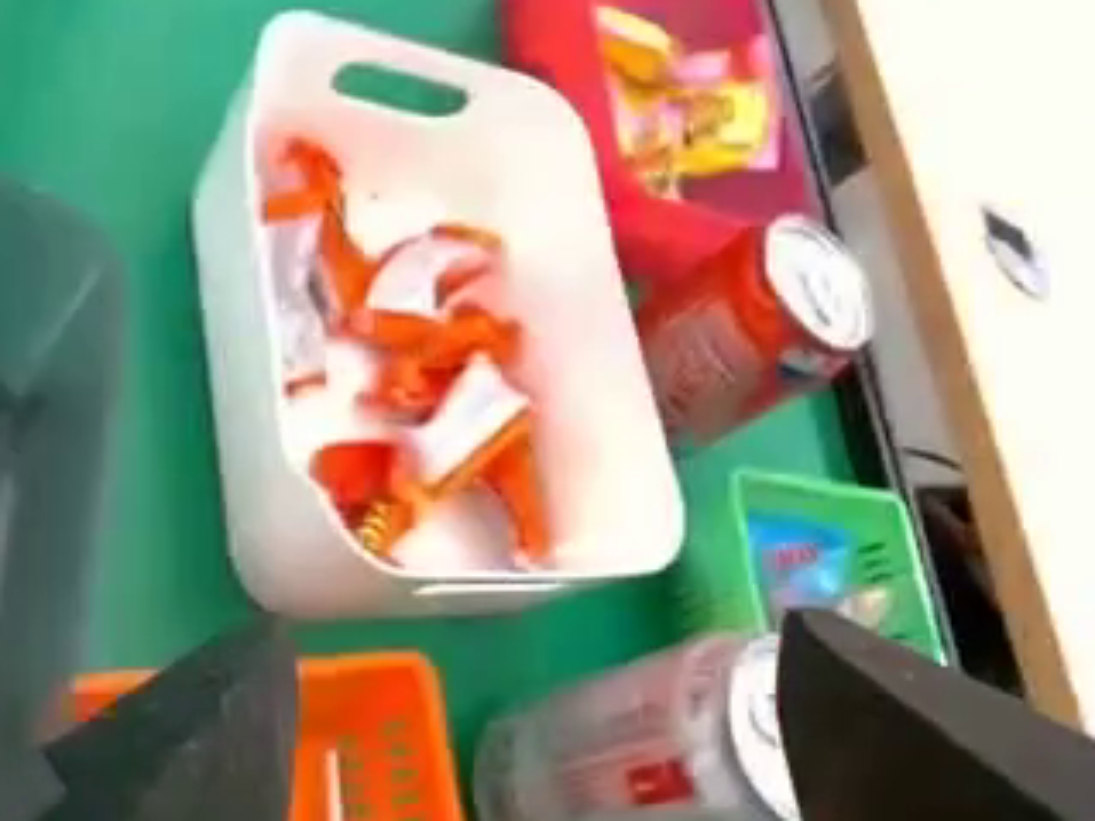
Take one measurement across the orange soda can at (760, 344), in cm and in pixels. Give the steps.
Actual size ≈ 5.8 cm
Edge pixels: (716, 254), (786, 396)
Size in the image = √((786 - 716)² + (396 - 254)²) = 158 px
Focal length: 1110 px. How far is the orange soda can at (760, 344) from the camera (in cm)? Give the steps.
Depth = focal length · actual size / size in the image = 1110 · 5.8 / 158 = 40.7 cm
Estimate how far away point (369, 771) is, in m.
0.345
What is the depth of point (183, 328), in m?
0.396
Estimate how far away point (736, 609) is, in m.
0.430
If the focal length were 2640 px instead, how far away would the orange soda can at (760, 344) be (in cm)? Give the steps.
Depth = focal length · actual size / size in the image = 2640 · 5.8 / 158 = 96.9 cm
